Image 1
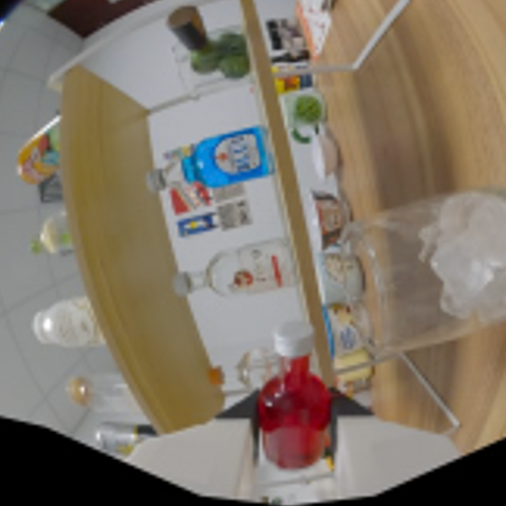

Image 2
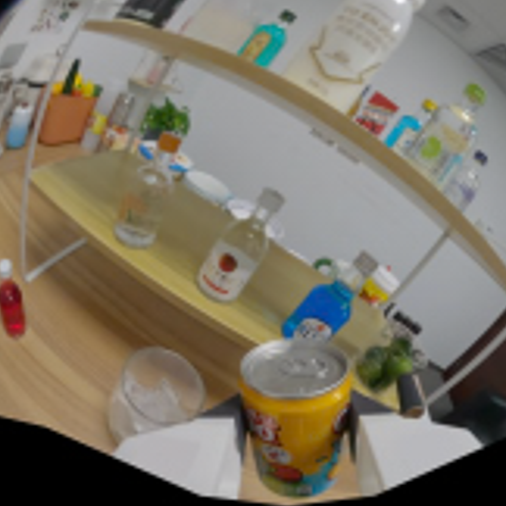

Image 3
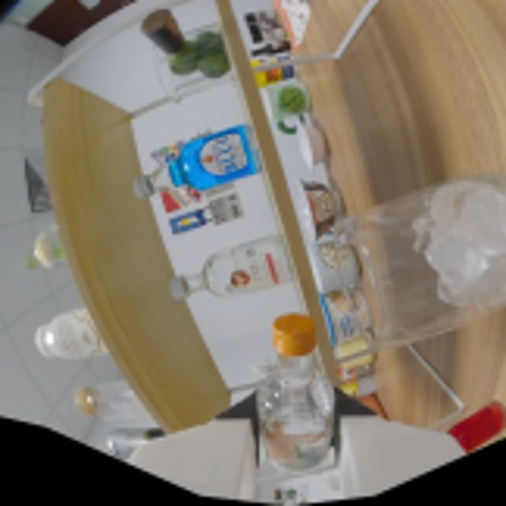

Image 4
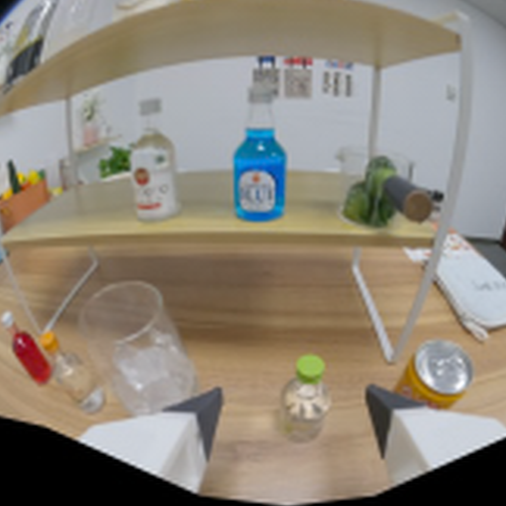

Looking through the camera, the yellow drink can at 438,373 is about 14.0 centimetres away.
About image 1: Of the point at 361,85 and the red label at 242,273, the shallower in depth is the red label at 242,273.
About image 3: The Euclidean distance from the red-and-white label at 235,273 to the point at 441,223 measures 14.1 centimetres.
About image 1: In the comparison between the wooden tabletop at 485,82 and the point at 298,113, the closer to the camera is the wooden tabletop at 485,82.
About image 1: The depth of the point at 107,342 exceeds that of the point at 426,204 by 9.8 centimetres.
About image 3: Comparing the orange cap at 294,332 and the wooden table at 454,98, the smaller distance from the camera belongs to the orange cap.
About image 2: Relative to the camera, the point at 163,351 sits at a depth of 18.2 centimetres.
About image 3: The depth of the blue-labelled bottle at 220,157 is 17.6 centimetres.
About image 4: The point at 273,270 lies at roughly 43.5 centimetres from the camera.
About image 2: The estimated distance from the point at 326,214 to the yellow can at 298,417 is 199.3 centimetres.
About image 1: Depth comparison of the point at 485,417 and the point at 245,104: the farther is the point at 245,104.
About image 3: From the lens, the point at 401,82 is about 20.1 centimetres away.
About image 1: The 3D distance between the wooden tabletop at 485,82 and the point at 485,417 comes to 30.2 centimetres.
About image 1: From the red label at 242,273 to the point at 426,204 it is 13.1 centimetres.
